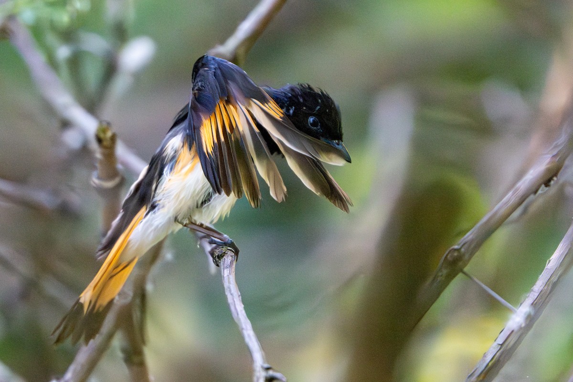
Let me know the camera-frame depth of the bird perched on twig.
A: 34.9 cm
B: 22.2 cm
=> B
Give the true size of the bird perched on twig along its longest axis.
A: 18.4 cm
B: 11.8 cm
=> B
